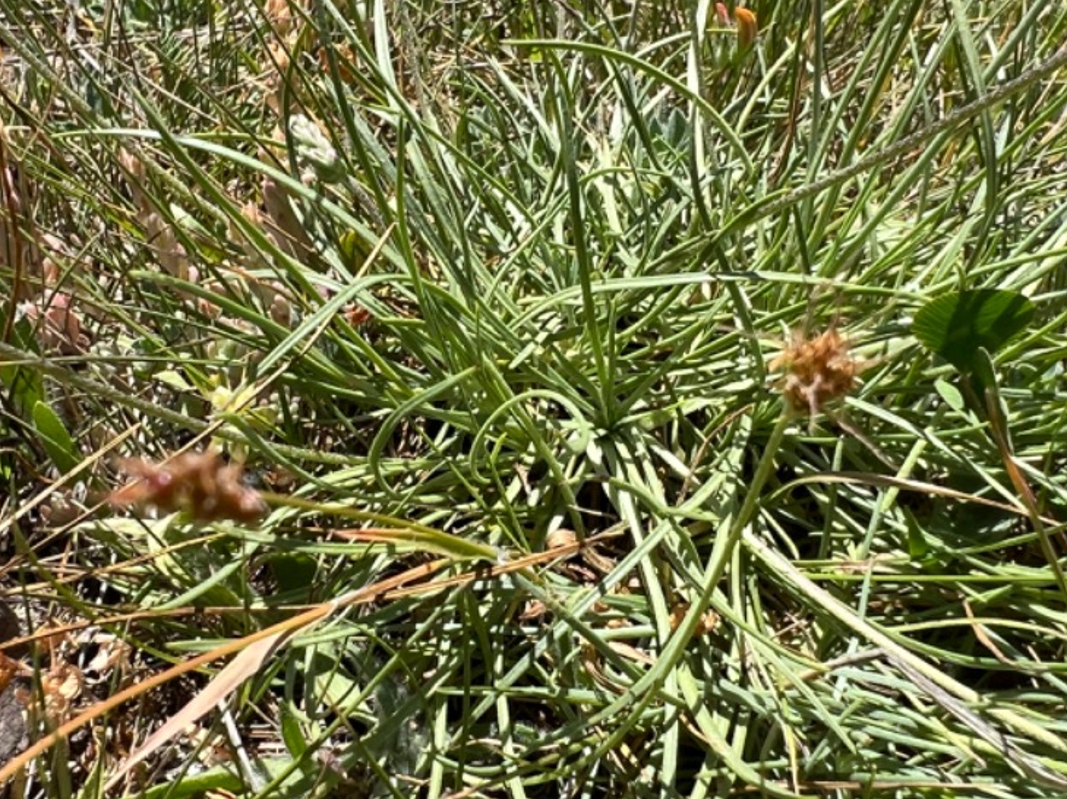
Find the true width of the round green leaf located at (x=971, y=324). Give it in inches. Number only. -> 0.6
Looking at this photo, is the dried flower head located at (x=191, y=488) or the round green leaf located at (x=971, y=324) farther from where the picture was taken? -> round green leaf
how big is the dried flower head located at (x=191, y=488) lengthwise
Give it in inches. Number only. -> 0.8
Hey, how wide's the dried flower head located at (x=191, y=488), in inches? Number only. -> 0.3
How long do you think the round green leaf located at (x=971, y=324) is, in inches? Number only. -> 0.9
